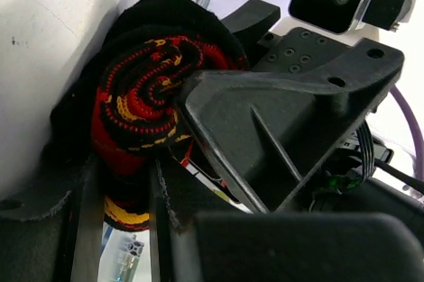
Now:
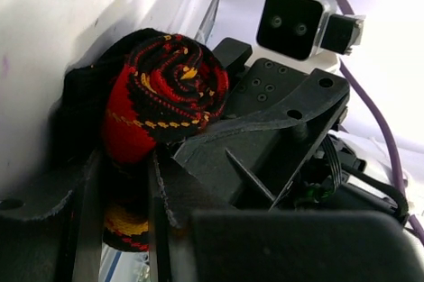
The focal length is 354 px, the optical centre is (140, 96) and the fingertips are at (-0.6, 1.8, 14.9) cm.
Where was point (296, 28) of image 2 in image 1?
out of view
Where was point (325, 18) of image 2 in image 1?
out of view
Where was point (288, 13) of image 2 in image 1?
out of view
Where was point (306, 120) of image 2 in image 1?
[349, 89]
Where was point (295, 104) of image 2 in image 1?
[337, 71]
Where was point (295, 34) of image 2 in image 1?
[334, 4]
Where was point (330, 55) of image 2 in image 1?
[373, 31]
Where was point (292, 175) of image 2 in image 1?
[325, 153]
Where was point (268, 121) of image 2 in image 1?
[305, 82]
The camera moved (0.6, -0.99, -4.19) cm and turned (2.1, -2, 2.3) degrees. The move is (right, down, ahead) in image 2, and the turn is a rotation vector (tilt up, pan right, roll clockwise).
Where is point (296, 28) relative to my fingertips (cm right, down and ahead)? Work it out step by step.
In image 1: out of view, so can't triangulate
Depth by eye ≈ 24.0 cm
Right of the camera = (x − centre x) × depth / focal length = (296 − 140) × 24.0 / 354 = 10.6 cm
Down from the camera = (y − centre y) × depth / focal length = (28 − 96) × 24.0 / 354 = -4.6 cm
Offset = (right, down, depth) − fingertips = (10.6, -4.6, 24.0) − (-0.6, 1.8, 14.9) = (11.2, -6.4, 9.1) cm
Between the fingers? no
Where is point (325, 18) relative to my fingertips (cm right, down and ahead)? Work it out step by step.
In image 1: out of view, so can't triangulate
Depth by eye ≈ 22.9 cm
Right of the camera = (x − centre x) × depth / focal length = (325 − 140) × 22.9 / 354 = 12.0 cm
Down from the camera = (y − centre y) × depth / focal length = (18 − 96) × 22.9 / 354 = -5.0 cm
Offset = (right, down, depth) − fingertips = (12.0, -5.0, 22.9) − (-0.6, 1.8, 14.9) = (12.6, -6.8, 8.0) cm
Between the fingers? no
